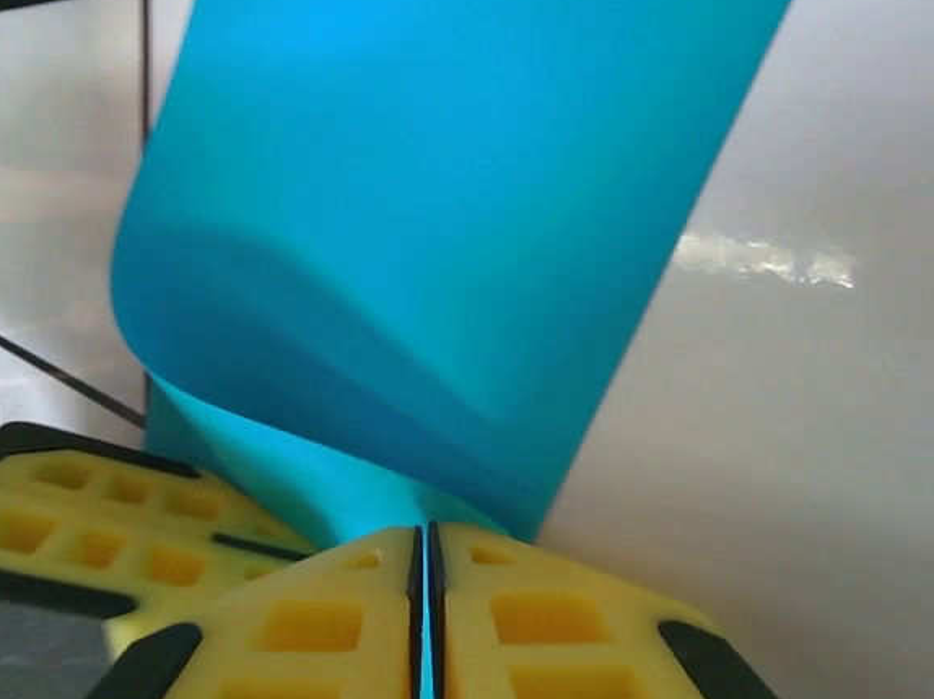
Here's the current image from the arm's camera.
Fingertips to the paper at (462, 168): how far (cm)? No need to be exact. 6 cm
